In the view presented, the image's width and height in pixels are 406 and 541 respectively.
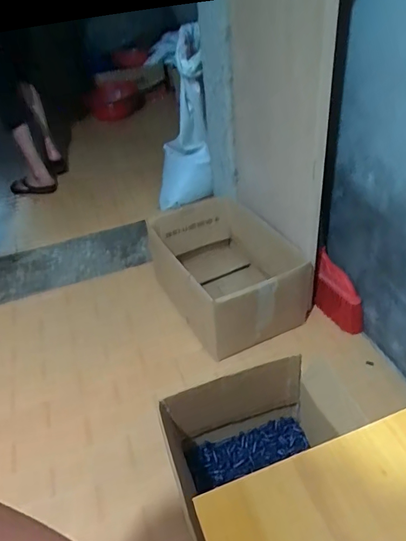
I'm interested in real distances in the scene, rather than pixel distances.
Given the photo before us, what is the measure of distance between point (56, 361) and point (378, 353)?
912 millimetres

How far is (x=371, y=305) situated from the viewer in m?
1.041

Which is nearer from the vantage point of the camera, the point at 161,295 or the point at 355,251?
the point at 355,251

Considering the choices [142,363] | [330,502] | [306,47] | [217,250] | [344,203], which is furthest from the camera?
[217,250]

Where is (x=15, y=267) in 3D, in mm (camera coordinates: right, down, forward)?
(-643, -10, 1456)

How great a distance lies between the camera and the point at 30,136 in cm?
179.6

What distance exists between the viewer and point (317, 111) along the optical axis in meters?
0.866

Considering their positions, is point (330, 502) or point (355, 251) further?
point (355, 251)

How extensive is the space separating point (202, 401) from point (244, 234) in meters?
0.670

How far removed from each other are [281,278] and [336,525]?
0.705 m

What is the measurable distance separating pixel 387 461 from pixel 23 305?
3.950 feet

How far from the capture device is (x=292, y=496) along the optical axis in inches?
13.83

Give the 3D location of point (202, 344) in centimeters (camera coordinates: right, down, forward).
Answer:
(-0.1, 19.7, 113.2)

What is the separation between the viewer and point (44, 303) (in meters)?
1.318

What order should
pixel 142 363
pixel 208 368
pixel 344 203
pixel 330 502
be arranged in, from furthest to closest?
pixel 142 363
pixel 208 368
pixel 344 203
pixel 330 502

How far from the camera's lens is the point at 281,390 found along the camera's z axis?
815 mm

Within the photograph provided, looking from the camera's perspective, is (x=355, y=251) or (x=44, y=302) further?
(x=44, y=302)

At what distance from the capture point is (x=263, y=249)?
1334mm

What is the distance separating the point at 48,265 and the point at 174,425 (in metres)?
0.957

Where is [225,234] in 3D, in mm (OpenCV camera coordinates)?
(71, -113, 1336)

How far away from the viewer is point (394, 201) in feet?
2.776

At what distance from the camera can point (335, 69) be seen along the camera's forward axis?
31.71 inches

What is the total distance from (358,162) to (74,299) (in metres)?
0.903
